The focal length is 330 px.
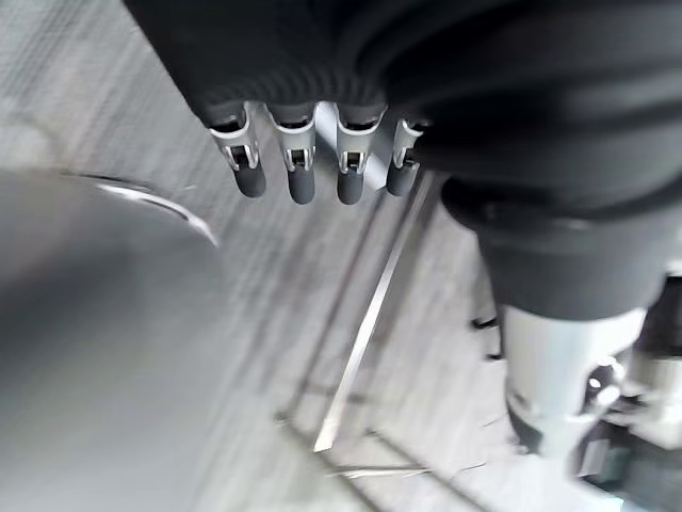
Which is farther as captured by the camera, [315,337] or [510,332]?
[315,337]

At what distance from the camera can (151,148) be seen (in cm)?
53.0

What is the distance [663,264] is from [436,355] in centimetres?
122.8

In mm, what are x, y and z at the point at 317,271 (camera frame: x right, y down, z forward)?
(-72, -8, 793)

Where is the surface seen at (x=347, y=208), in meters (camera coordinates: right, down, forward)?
(0.003, -0.164, 0.819)

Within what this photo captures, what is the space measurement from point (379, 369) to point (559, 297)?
3.254 feet

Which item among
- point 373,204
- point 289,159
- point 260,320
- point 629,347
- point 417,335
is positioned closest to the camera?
point 629,347

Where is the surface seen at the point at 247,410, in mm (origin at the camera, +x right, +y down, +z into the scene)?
(-221, 301, 743)

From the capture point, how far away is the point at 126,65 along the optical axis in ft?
1.607

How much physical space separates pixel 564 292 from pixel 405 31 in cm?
6.0

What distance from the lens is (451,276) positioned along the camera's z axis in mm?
1198

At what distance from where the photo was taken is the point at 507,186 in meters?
0.055

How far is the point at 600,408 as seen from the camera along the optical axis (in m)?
0.135

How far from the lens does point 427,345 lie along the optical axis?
1.179m

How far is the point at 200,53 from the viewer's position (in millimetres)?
64

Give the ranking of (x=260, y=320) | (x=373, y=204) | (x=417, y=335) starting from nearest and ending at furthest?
(x=260, y=320) → (x=373, y=204) → (x=417, y=335)

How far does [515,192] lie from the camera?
2.21 inches

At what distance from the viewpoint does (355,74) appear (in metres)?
0.062

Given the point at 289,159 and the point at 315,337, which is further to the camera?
the point at 315,337

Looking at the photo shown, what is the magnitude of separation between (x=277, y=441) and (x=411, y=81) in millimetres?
895

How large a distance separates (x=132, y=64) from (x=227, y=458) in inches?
29.75

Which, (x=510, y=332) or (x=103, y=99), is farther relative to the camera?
(x=103, y=99)

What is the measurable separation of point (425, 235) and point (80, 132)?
0.860 metres
